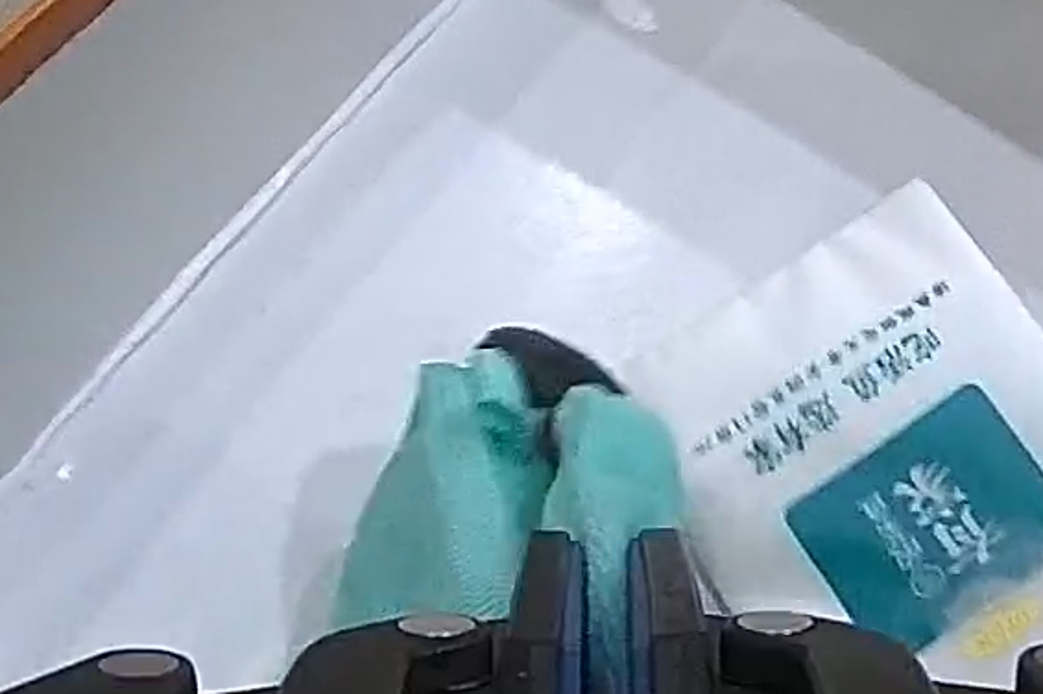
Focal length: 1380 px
Operator: To hold on to the teal card at <946, 508> with a single half-width crop, which side should I cut away, left or right?
Robot: left
Operator: With the camera turning leftward, would whatever is at the centre of the current view leave the shot earlier or later than the teal card at <946, 508>?
Robot: later
